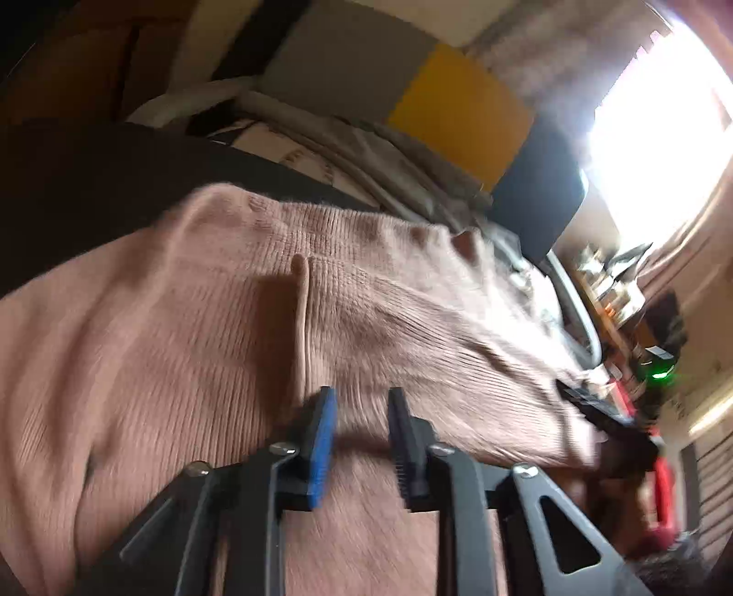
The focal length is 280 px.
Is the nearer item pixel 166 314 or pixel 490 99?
pixel 166 314

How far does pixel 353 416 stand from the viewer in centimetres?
13.9

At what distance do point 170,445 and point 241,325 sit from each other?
0.076 m

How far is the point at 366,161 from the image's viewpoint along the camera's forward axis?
511 millimetres

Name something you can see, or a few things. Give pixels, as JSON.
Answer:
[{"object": "window", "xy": [660, 119]}]

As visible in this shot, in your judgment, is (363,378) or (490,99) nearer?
(363,378)

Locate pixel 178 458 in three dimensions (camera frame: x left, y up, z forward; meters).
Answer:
(0.077, -0.059, 0.089)

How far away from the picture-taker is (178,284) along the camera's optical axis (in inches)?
5.54

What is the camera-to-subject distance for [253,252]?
17.9 centimetres

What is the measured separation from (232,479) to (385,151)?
0.660 meters

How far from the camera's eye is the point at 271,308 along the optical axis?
15.9 cm

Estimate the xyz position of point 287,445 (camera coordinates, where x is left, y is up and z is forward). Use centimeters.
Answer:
(2.2, -3.8, 7.5)

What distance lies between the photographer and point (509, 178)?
76.8 cm

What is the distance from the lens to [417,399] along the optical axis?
0.527 feet

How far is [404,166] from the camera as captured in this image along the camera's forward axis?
570 mm

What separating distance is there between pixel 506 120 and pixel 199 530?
102.7 cm

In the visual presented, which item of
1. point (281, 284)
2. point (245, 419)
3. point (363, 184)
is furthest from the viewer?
point (363, 184)

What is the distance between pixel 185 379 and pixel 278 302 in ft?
0.235
